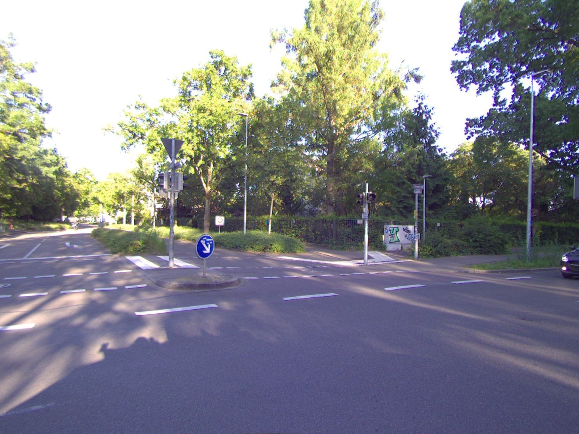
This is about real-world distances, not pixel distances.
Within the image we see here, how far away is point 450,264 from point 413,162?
1467cm

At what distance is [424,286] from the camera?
9.42 metres

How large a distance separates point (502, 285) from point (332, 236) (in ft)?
42.1

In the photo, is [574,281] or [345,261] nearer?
[574,281]

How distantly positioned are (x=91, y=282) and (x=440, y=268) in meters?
12.4

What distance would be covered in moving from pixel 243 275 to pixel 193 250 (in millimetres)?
1928

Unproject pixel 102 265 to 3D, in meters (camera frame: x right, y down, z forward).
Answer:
(-6.37, 1.59, 11.80)

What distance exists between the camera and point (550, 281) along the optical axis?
36.0 ft

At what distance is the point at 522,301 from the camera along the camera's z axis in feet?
25.4

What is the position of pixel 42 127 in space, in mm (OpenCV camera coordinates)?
(-28952, -10116, 40570)

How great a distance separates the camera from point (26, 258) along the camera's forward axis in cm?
1326

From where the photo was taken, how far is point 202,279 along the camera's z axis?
8700mm

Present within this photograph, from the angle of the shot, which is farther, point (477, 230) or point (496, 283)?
point (477, 230)

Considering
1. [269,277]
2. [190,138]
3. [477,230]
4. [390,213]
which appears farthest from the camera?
[390,213]

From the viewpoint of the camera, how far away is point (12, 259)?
13.1m

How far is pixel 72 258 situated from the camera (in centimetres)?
1341

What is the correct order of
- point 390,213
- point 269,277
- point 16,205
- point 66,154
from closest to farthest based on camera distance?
1. point 269,277
2. point 390,213
3. point 66,154
4. point 16,205

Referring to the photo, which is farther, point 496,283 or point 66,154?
point 66,154

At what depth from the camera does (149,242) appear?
1600 centimetres

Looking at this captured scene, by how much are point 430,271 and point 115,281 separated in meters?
10.2

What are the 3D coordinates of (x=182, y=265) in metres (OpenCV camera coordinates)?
(-3.59, 1.56, 11.78)

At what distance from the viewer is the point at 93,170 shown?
67.5 meters

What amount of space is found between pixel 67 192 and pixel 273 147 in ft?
189
